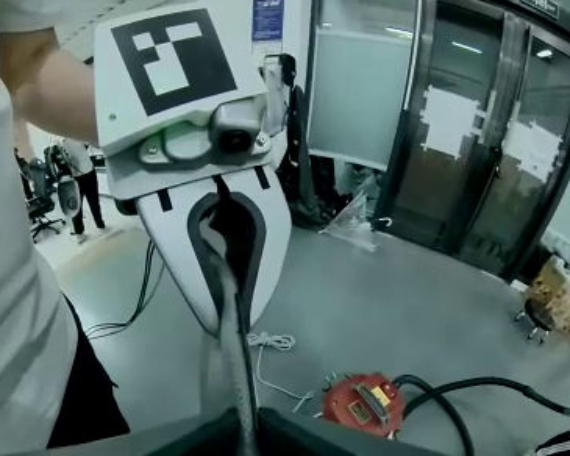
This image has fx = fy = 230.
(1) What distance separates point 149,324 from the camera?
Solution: 1.22 m
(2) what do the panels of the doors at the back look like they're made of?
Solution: they look like they're made of glass.
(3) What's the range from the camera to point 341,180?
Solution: 2.85 m
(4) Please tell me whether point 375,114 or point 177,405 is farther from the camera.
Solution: point 375,114
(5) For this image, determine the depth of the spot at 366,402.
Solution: 0.56 m
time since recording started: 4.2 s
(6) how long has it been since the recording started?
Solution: it's been 4.2 seconds since the recording started.
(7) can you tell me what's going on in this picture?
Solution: a person in a white top is beside a white gripper device with a camera on it, in an indoor room with a grey floor, cables, a red device and glass doors.
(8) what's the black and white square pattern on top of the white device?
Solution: a fiducial marker
